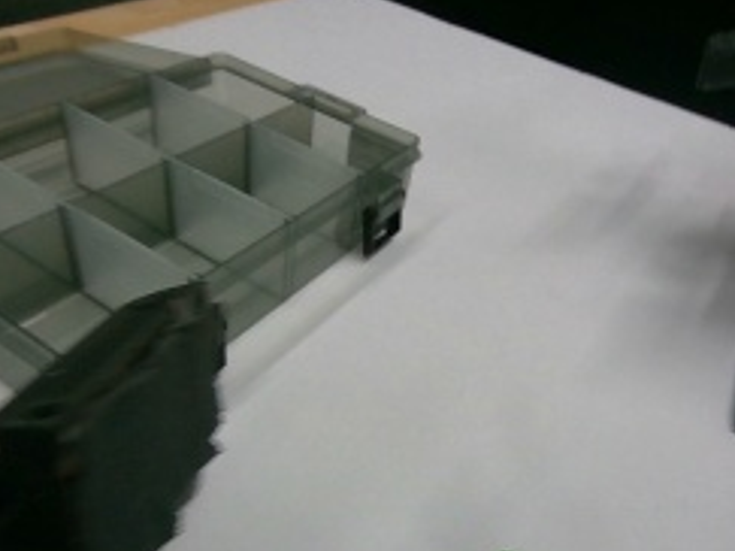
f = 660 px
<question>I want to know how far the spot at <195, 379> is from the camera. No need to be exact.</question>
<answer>Roughly 3 in.</answer>
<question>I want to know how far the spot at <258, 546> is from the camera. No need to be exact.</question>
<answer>Roughly 8 in.</answer>
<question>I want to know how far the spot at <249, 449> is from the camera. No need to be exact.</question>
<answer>Roughly 9 in.</answer>
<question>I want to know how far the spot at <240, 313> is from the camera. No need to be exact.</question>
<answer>Roughly 10 in.</answer>
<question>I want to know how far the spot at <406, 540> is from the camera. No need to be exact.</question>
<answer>Roughly 8 in.</answer>
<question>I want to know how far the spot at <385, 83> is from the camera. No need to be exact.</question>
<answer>Roughly 18 in.</answer>
